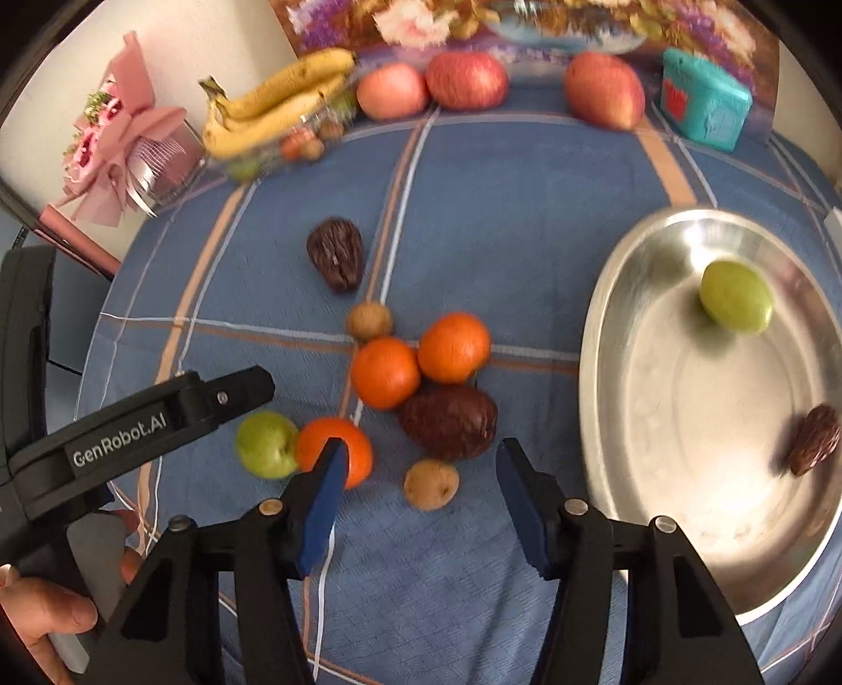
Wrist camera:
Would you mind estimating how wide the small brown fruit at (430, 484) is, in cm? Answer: 2.5 cm
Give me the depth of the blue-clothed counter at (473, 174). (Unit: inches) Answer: 8.0 in
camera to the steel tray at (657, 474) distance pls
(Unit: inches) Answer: 4.7 in
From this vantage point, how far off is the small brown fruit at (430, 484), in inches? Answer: 5.4 in
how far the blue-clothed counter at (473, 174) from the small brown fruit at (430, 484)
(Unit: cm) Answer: 20.4 cm
